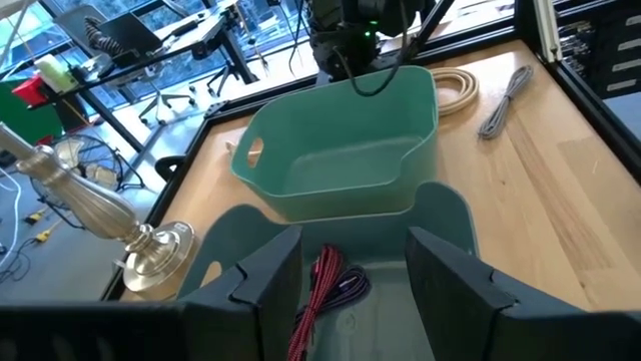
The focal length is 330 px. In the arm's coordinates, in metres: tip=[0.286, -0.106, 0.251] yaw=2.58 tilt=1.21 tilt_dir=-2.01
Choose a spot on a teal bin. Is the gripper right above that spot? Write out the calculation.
Teal bin: at (346, 161)
Going straight down, the gripper lands: below the picture
Error right in the picture ~ -0.053 m
Error up in the picture ~ 0.368 m
Picture right, in the arm's axes = (cos(yaw), sin(yaw)) = (cos(2.58), sin(2.58)) = (-0.846, 0.533)
Picture up, in the arm's axes = (-sin(yaw), cos(yaw)) = (-0.533, -0.846)
Move = error right * picture right + error up * picture up = -0.053 * (-0.846, 0.533) + 0.368 * (-0.533, -0.846) = (-0.151, -0.340) m
Target = tip + move = (0.286, -0.106) + (-0.151, -0.340) = (0.135, -0.446) m
Distance to move = sqrt((-0.151)**2 + (-0.340)**2) = 0.372 m
Lined up (within 0.02 m)? 0.372 >= 0.02, so no
